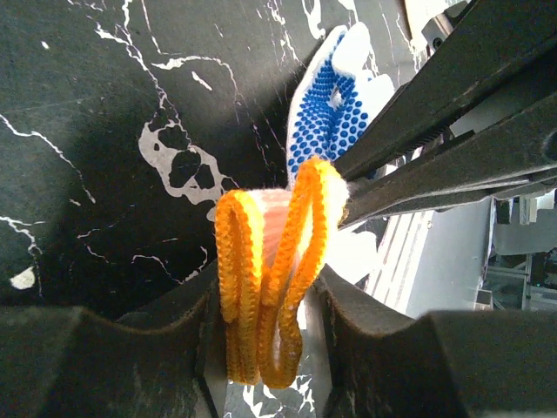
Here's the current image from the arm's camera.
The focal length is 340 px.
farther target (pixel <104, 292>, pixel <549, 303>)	Pixel <549, 303>.
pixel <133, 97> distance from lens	4.4 inches.
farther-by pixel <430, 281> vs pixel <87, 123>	12.3 inches.
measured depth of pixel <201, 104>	5.3 inches.
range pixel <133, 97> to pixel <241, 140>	2.1 inches.
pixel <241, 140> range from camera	6.0 inches.
